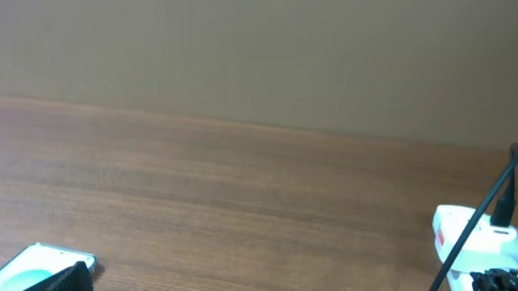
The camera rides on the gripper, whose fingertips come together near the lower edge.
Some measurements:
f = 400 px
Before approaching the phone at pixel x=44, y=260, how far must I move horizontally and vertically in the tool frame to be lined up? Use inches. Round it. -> 8in to the left, 6in down
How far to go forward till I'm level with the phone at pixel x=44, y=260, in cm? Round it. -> about 19cm
